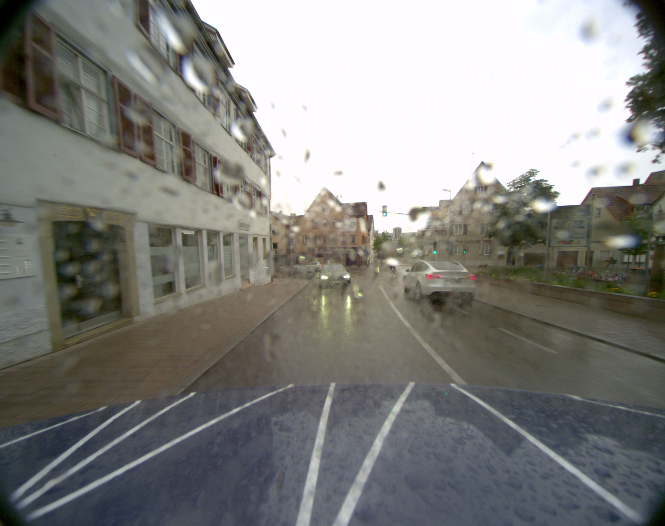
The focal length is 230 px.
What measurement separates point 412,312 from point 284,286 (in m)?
9.98

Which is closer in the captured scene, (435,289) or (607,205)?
(435,289)

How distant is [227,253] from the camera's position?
1116 centimetres

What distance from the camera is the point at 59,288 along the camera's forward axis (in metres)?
4.14

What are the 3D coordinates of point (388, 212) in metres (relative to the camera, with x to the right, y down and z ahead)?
(4.81, -4.67, 20.71)

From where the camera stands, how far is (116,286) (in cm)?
527

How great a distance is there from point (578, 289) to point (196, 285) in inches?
588

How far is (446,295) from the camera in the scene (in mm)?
7331

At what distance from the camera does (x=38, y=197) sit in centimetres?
370

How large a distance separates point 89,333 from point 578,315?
1223 centimetres

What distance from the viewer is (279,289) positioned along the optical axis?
14177 millimetres

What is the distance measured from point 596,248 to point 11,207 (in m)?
49.1

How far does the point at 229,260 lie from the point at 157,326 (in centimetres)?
568

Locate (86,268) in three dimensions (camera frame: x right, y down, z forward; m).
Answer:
(-4.96, 0.05, 4.68)

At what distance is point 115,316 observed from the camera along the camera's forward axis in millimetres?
5264

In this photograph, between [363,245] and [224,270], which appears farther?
[363,245]

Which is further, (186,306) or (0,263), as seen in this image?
(186,306)

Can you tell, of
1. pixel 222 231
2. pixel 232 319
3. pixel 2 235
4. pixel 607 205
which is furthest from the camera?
pixel 607 205

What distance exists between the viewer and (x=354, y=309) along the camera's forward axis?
26.8ft

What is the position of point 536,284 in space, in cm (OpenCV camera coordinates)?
(923, 88, 1064)

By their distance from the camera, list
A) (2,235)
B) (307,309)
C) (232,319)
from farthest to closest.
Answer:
(307,309) > (232,319) > (2,235)

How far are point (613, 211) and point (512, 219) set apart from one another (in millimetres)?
29784

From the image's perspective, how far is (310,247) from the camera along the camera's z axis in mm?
43704
